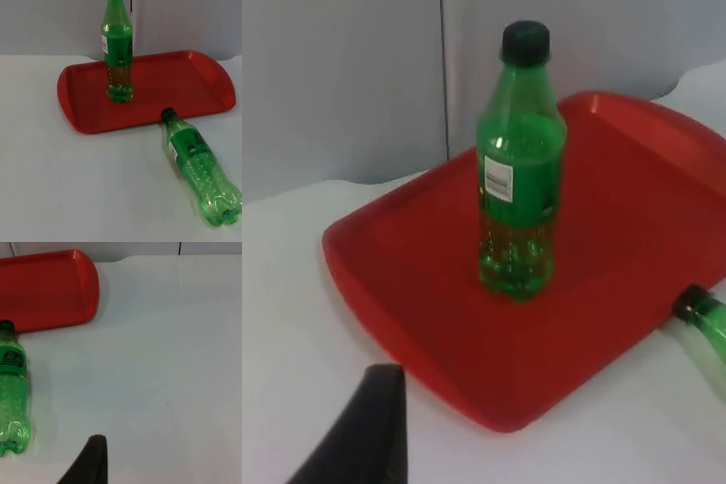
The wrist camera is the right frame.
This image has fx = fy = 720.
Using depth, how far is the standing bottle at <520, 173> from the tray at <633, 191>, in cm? 23.6
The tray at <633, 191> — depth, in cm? 68.5
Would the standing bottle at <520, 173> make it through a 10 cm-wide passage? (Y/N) Y
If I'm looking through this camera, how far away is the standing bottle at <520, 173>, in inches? 19.3
